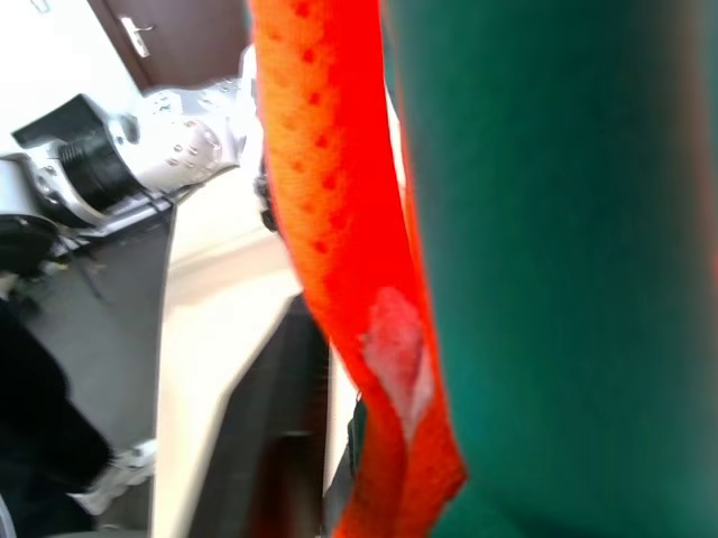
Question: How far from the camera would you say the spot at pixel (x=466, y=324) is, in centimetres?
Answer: Around 5.6 cm

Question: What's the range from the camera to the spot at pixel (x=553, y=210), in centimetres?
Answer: Around 5.2 cm

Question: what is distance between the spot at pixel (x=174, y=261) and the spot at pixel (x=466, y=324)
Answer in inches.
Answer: Around 19.1 in

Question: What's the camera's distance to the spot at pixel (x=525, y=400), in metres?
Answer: Around 0.055 m

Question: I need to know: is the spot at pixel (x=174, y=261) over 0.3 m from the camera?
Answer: Yes

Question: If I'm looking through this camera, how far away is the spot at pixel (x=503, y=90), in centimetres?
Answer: Around 5.5 cm

